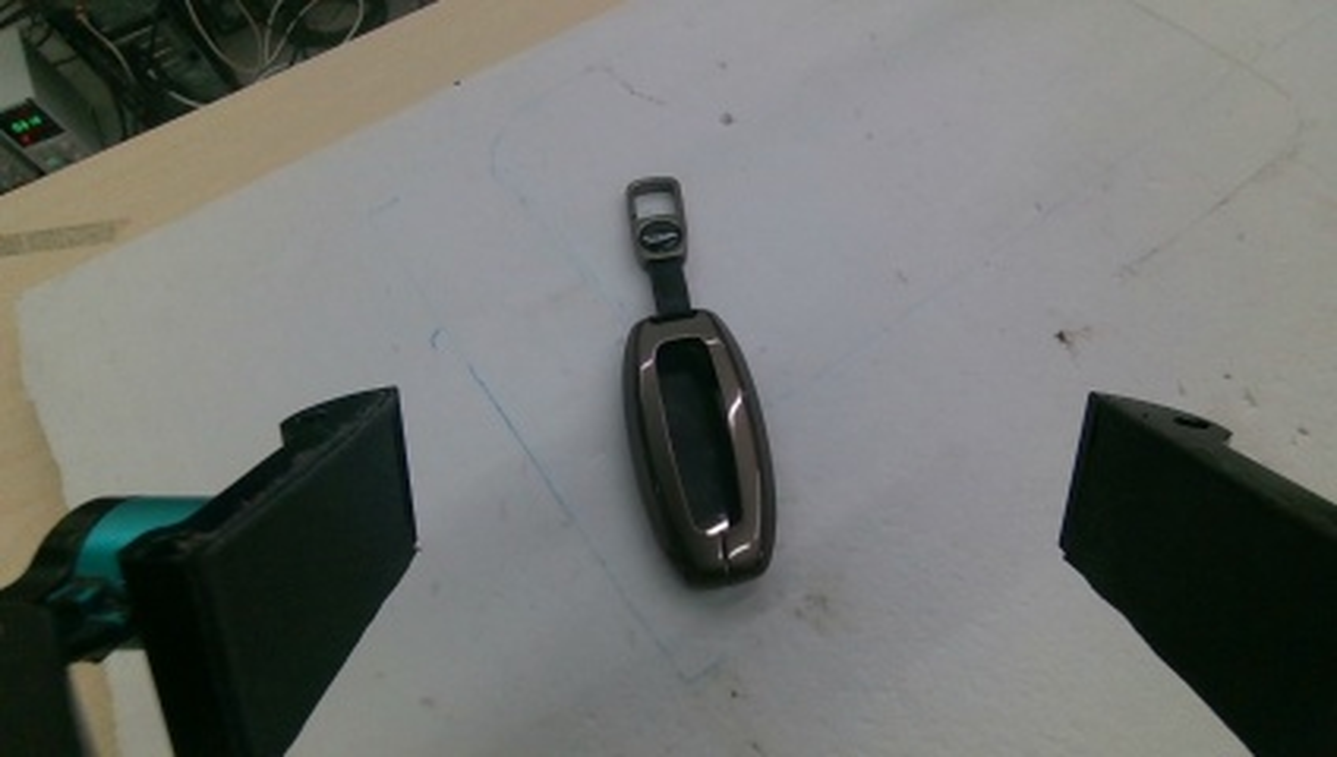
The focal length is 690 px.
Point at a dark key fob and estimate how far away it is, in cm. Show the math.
Location: (688, 389)
Edge pixels: (626, 394), (746, 370)
Span in pixels = sqrt((746 - 626)^2 + (394 - 370)^2) = 122 px
True span ≈ 3.8 cm
Depth = focal length * true span / span in pixels = 690 * 3.8 / 122 = 21.5 cm
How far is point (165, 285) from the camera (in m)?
0.259
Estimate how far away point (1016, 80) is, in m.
0.292
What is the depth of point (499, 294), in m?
0.251
